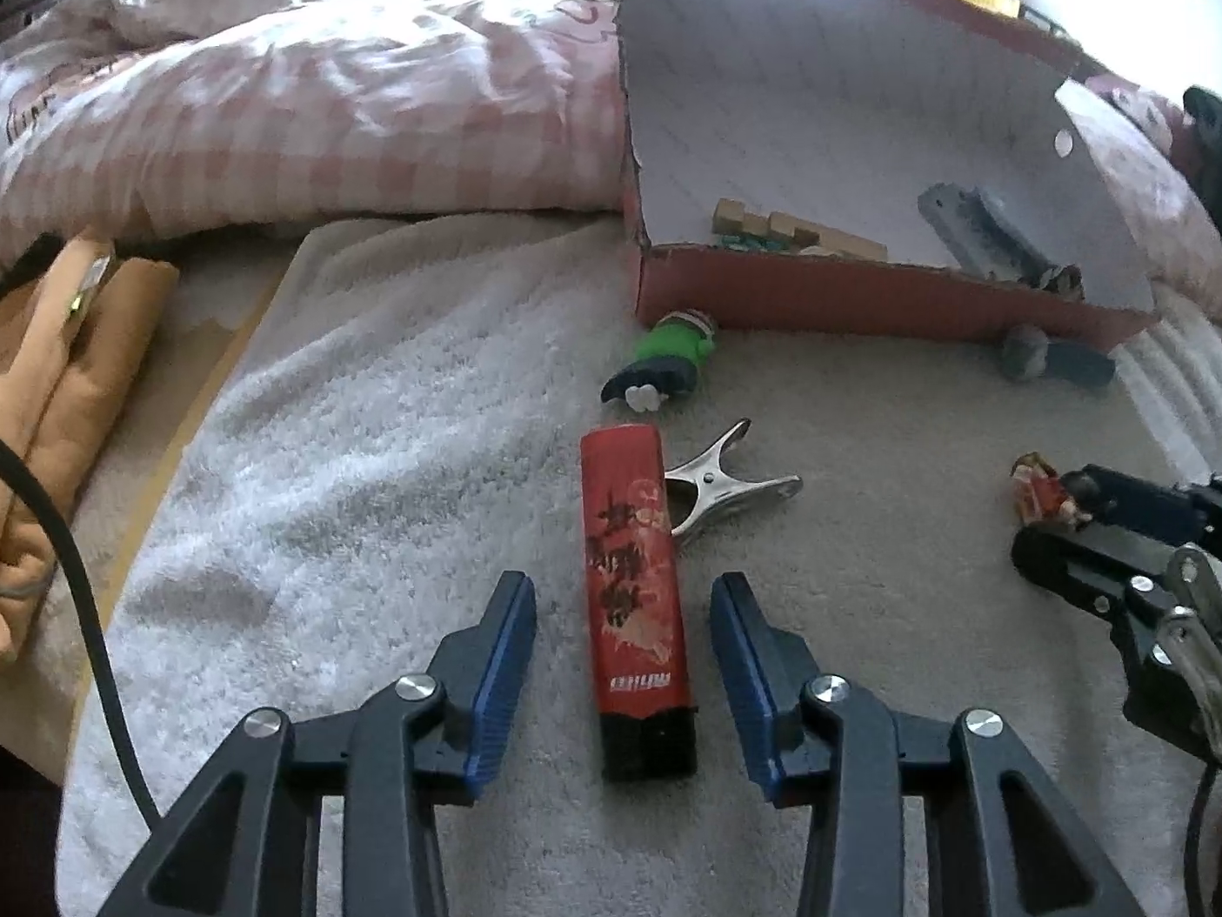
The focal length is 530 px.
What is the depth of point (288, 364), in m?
0.172
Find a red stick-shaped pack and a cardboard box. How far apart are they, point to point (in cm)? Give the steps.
Red stick-shaped pack: at (631, 550), depth ≈ 11.3 cm
Cardboard box: at (794, 83), depth ≈ 23.6 cm
Offset across the image ≈ 24.6 cm
Depth offset = 23.6 − 11.3 = 12.3 cm
Distance = √(offset across the image² + depth offset²) = √(24.6² + 12.3²) = 27.5 cm
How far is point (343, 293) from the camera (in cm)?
20.4
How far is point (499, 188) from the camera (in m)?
0.222
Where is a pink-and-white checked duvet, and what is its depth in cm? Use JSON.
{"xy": [457, 79], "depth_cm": 21.1}
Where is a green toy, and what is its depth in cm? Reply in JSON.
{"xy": [669, 358], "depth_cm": 15.6}
